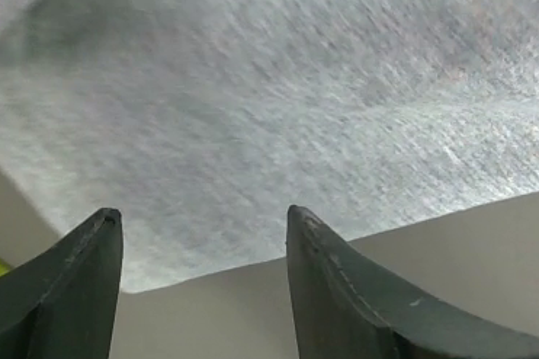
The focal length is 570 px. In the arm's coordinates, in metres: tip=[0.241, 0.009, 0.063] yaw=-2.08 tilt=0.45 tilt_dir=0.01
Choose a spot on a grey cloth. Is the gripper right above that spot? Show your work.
Grey cloth: pixel (201, 16)
Where the gripper would land: (238, 135)
Error right in the image ≈ -0.012 m
Error up in the image ≈ 0.042 m
Image right, in the arm's axes = (cos(yaw), sin(yaw)) = (cos(-2.08), sin(-2.08)) = (-0.487, -0.873)
Image up, in the arm's axes = (-sin(yaw), cos(yaw)) = (0.873, -0.487)
Move = error right × image right + error up × image up = -0.012 × (-0.487, -0.873) + 0.042 × (0.873, -0.487) = (0.043, -0.010) m
Goal = tip + move = (0.241, 0.009) + (0.043, -0.010) = (0.284, -0.001) m
Distance to move = √(0.043² + (-0.010)²) = 0.044 m
Lined up (within 0.02 m)? 0.044 ≥ 0.02, so no
